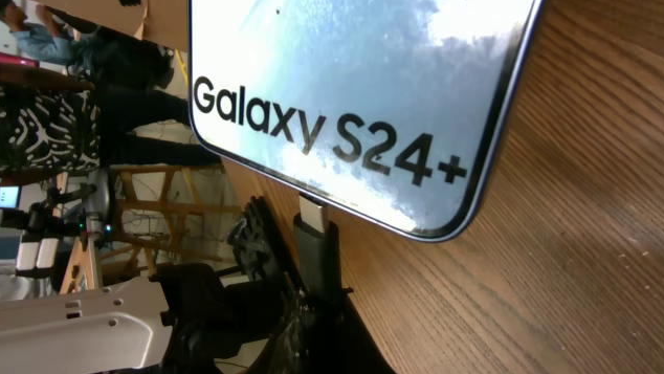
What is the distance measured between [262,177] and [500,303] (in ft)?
1.175

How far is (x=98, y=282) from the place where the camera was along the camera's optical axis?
4.738 ft

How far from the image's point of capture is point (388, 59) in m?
0.060

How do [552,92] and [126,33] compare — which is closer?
[552,92]

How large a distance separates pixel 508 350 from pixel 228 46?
28.1cm

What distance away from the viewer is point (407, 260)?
32.0 centimetres

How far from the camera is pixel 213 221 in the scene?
2.232 m

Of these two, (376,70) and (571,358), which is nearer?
(376,70)

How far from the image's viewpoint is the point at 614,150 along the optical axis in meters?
0.216

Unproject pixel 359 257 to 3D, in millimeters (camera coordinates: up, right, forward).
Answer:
(-75, 30, 363)

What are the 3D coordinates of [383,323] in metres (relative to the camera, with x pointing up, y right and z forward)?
(-0.135, 0.051, 0.336)

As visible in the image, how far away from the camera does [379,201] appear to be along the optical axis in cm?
6.7

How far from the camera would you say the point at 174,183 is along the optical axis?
95.66 inches

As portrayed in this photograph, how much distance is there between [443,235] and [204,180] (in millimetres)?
2581

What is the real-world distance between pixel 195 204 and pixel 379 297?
7.233ft

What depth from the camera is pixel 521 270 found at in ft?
0.822

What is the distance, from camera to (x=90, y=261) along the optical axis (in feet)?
4.843

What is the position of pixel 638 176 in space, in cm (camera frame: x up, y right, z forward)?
(0.6, 18.8, 20.7)

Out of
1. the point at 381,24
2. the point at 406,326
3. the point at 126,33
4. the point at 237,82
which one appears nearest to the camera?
the point at 381,24

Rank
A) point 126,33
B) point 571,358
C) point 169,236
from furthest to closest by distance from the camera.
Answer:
point 169,236 > point 126,33 > point 571,358

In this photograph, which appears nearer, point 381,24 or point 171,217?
point 381,24

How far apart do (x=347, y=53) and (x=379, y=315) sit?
31.8 centimetres

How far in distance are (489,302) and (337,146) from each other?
0.251m
